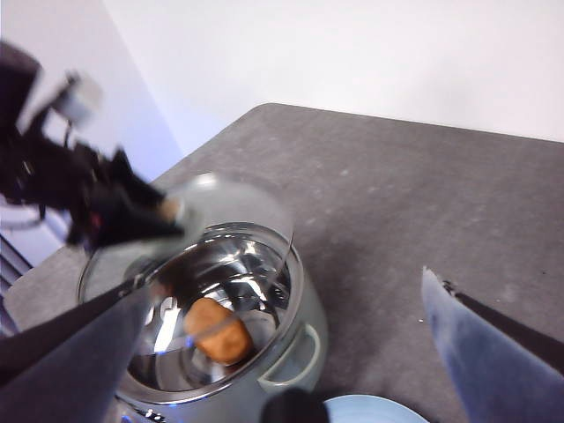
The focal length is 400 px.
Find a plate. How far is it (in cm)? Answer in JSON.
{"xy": [347, 409], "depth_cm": 42.8}
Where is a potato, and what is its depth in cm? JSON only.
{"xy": [227, 345], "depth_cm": 44.1}
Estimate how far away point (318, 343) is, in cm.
38.1
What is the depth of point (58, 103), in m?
0.351
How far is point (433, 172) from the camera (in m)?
0.716
